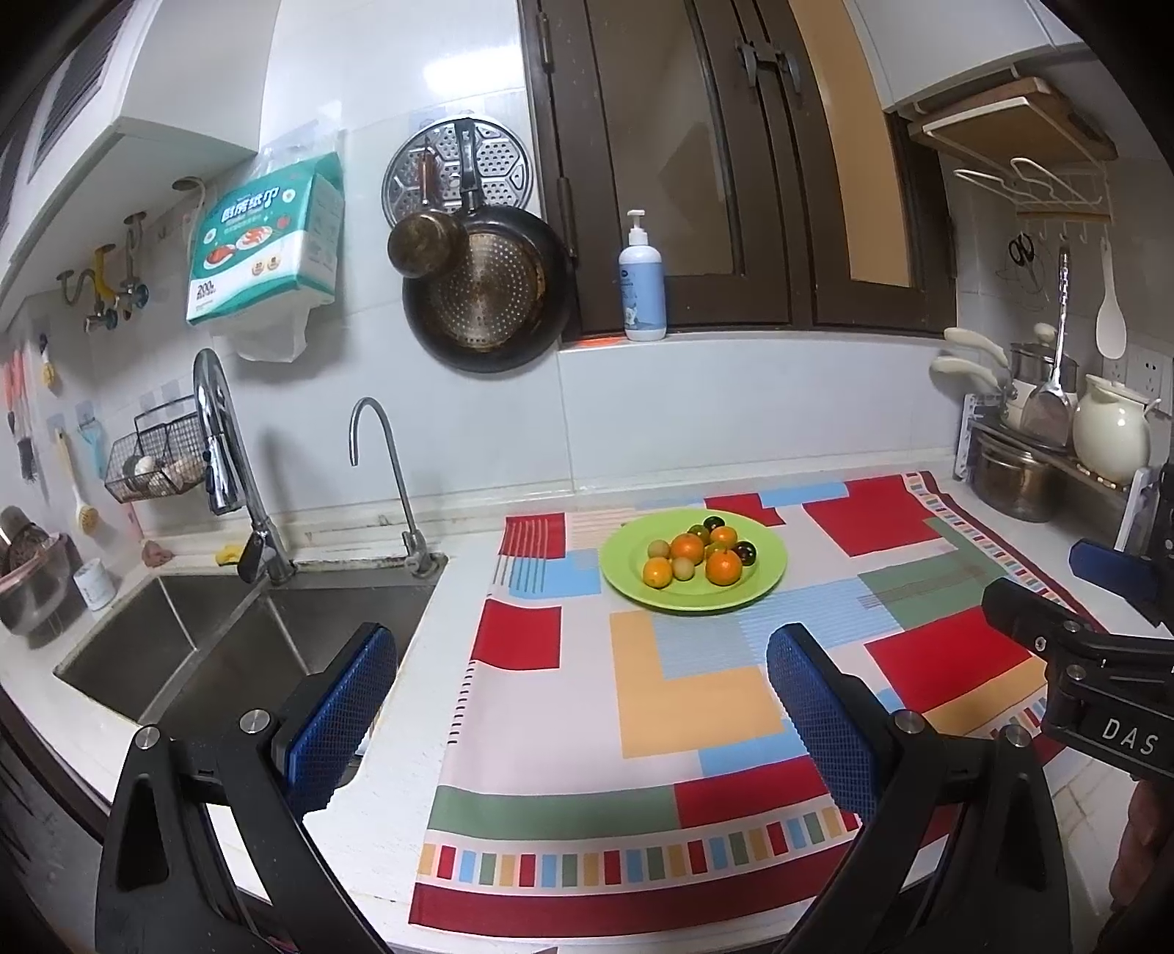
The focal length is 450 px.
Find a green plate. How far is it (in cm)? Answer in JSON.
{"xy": [625, 551], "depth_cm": 54.2}
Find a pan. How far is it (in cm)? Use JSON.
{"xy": [486, 316], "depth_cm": 51.7}
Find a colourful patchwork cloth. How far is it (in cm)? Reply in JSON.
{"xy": [629, 780], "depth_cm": 27.3}
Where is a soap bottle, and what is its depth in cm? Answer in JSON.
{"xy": [642, 273], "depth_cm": 53.9}
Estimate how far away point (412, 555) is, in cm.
56.9
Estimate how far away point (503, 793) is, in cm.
26.9
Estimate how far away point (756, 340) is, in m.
0.57
